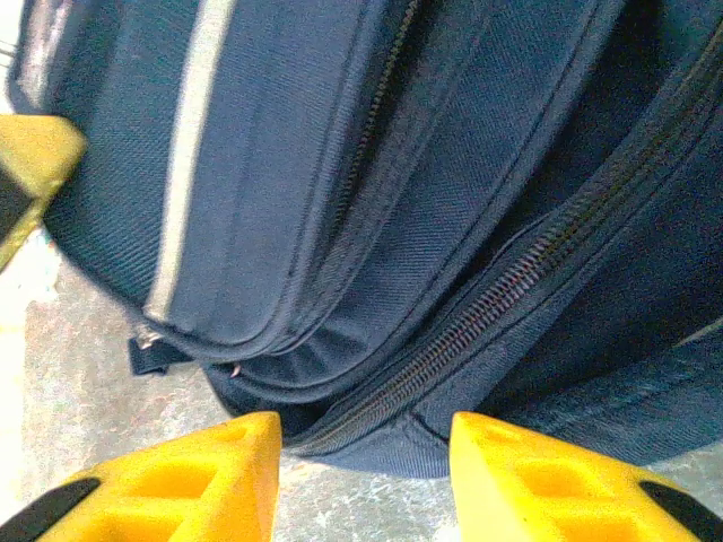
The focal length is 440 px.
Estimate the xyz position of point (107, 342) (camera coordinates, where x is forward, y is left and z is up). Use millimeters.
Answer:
(400, 236, -69)

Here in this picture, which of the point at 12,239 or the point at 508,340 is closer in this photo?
the point at 508,340

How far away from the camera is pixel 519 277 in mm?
110

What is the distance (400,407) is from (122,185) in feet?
0.433

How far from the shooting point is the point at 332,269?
0.421 ft

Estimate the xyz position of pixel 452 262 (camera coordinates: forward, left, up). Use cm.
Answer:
(12.0, -2.3, 0.1)

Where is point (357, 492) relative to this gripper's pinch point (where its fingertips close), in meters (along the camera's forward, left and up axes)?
(0.111, 0.004, -0.070)

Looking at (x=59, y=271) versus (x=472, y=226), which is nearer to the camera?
(x=472, y=226)

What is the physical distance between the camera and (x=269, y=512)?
84 millimetres

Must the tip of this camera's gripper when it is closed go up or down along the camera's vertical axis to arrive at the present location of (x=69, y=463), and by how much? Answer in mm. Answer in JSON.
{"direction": "down", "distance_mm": 165}

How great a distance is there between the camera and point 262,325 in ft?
0.463

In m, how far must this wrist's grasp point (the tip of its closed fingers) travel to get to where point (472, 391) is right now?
0.041

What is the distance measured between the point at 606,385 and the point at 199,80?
0.148 meters

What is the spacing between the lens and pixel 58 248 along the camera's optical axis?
19.1cm

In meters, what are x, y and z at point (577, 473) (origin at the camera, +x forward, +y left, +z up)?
(0.069, -0.033, -0.033)

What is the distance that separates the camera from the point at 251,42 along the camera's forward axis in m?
0.119

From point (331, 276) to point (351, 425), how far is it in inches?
1.91

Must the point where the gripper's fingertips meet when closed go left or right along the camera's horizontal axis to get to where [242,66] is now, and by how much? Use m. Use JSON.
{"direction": "left", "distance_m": 0.035}

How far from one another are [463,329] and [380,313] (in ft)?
0.084

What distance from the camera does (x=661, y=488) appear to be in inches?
2.44

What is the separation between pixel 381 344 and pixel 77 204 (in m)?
0.145

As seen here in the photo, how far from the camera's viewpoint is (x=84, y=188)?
0.183 meters

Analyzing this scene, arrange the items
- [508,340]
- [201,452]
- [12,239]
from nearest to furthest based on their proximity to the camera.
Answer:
[201,452] < [508,340] < [12,239]

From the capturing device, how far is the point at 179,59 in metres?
0.141

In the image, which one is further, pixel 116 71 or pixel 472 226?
pixel 116 71

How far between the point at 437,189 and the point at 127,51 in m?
0.131

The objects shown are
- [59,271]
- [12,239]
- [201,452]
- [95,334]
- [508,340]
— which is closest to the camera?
[201,452]
